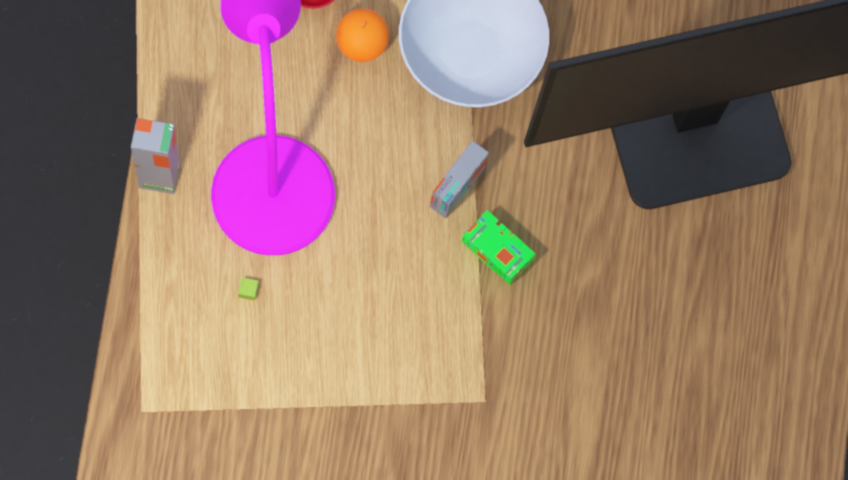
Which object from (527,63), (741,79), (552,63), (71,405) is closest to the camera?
(552,63)

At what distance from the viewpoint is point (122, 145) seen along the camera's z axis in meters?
3.920

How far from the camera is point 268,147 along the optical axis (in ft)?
10.032

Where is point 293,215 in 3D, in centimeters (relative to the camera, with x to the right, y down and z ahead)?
(-16.8, -3.2, 321.5)

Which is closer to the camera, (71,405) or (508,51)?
(508,51)

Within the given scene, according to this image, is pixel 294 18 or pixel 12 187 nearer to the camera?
pixel 294 18

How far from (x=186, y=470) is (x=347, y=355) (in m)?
0.251

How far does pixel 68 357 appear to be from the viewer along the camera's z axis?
383.1cm

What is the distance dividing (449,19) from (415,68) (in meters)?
0.096

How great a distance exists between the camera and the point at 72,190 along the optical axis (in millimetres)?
3898

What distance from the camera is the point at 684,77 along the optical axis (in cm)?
299.5

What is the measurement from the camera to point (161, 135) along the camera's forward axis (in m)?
3.057

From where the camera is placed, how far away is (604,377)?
320.4 cm

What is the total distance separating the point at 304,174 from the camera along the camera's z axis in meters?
3.229

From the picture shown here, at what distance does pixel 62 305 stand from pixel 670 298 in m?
1.071

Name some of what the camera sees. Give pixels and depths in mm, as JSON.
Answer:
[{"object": "bowl", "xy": [474, 47], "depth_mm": 3300}, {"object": "monitor", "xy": [695, 100], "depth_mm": 3109}]

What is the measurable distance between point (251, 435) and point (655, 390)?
1.704 ft

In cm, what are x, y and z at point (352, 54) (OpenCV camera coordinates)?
(-9.3, -24.1, 324.8)
